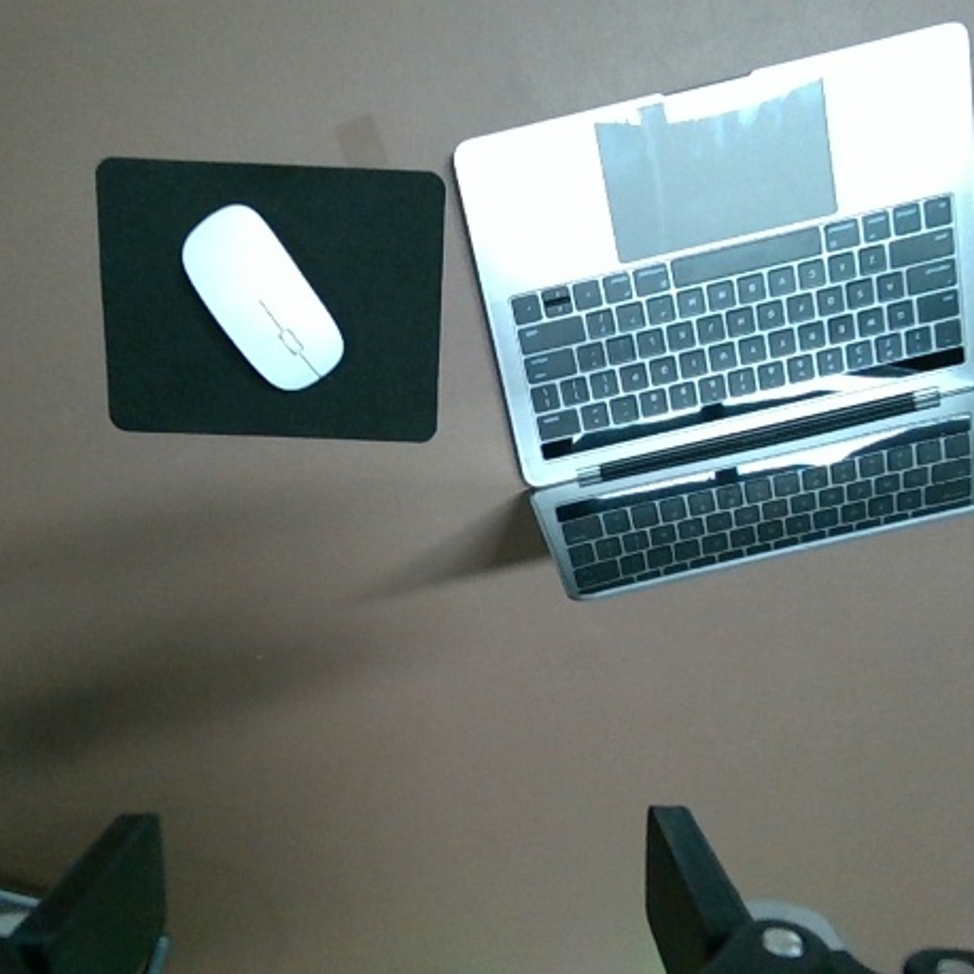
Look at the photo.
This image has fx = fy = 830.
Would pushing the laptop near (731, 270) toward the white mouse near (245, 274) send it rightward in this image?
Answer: No
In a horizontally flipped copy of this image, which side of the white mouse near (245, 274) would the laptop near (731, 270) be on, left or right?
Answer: Left
